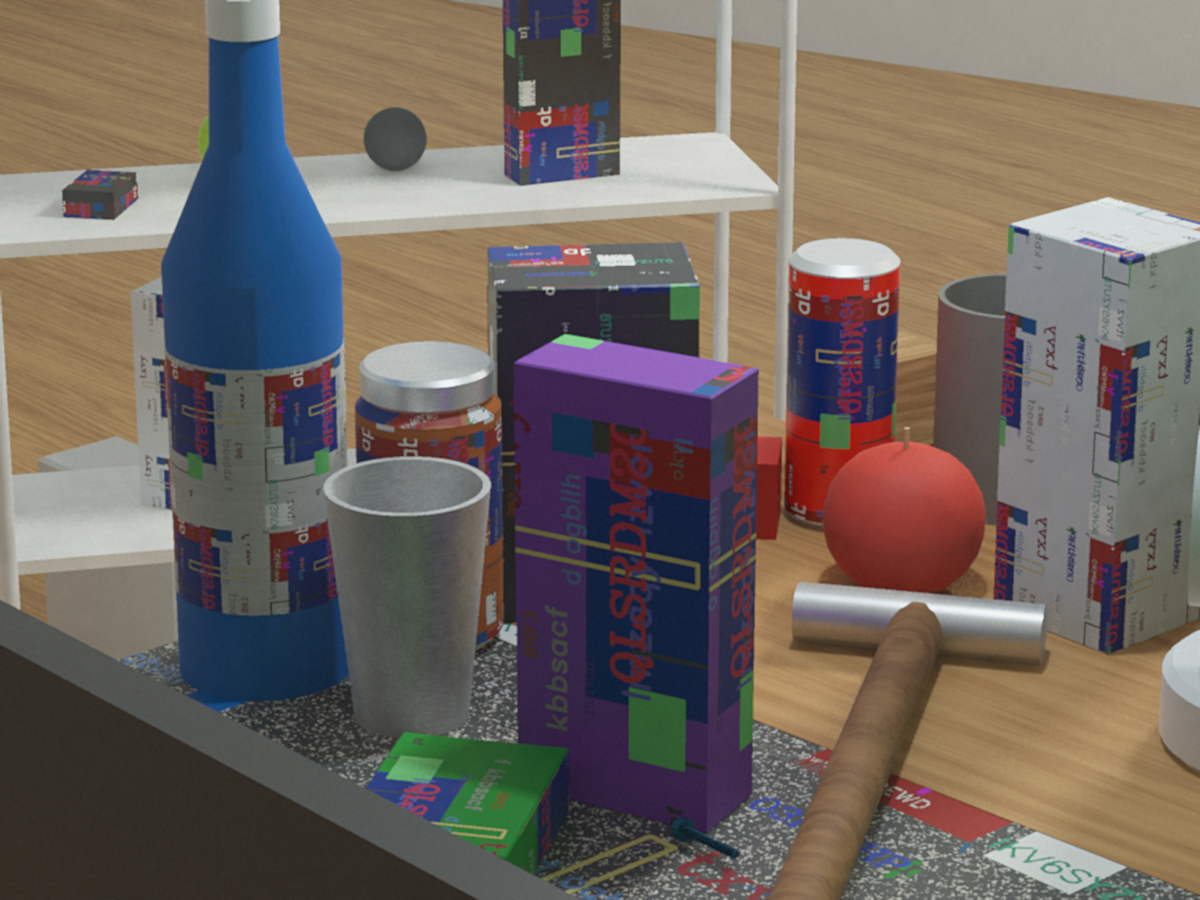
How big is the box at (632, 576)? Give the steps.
True size ≈ 18.8 cm
Edge pixels: (629, 813), (636, 347)
Size in the image = √((636 − 629)² + (813 − 347)²) = 466 px
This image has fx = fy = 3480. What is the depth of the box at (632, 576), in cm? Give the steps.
Depth = focal length × true size / size in the image = 3480 × 18.8 / 466 = 140.4 cm
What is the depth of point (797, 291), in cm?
165.0
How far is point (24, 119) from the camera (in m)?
5.221
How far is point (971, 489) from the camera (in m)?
1.584
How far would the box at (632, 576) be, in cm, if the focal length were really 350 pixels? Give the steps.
Depth = focal length × true size / size in the image = 350 × 18.8 / 466 = 14.1 cm
